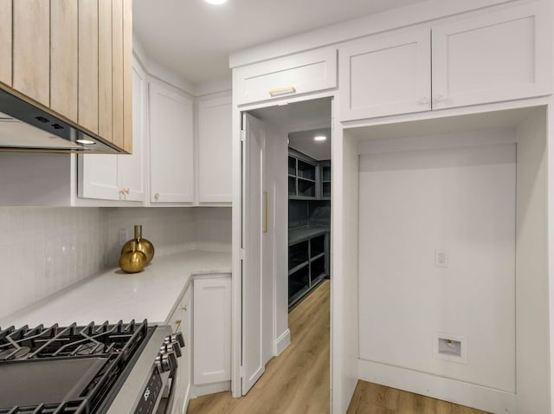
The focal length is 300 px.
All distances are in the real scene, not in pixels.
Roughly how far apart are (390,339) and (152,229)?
6.97 feet

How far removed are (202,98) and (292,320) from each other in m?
2.53

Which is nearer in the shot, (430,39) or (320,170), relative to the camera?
(430,39)

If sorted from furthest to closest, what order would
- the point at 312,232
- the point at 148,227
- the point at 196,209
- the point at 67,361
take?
the point at 312,232, the point at 196,209, the point at 148,227, the point at 67,361

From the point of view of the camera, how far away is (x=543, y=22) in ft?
4.30

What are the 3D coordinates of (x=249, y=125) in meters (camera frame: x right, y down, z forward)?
(-0.19, -0.57, 2.08)

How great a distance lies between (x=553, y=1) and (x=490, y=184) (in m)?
0.97

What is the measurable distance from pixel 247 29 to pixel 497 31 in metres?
1.30

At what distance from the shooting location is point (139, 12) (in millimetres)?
1639

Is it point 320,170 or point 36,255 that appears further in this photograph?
point 320,170

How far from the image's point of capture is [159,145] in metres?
2.21

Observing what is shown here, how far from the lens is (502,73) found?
4.53 feet

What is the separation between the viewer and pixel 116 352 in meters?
0.95

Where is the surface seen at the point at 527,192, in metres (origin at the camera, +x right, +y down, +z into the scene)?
(1.40, -0.08, 1.65)

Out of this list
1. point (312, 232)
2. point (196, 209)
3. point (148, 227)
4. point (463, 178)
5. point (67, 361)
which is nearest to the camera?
point (67, 361)

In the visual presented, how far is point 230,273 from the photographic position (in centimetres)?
209

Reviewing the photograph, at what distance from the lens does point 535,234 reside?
61.0 inches

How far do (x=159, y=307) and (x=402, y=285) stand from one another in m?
1.65

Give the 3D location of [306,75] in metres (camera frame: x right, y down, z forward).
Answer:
(0.18, -0.80, 1.81)

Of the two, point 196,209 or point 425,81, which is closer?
point 425,81

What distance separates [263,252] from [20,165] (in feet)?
5.14

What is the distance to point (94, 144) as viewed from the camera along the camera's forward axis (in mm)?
969

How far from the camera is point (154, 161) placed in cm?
216
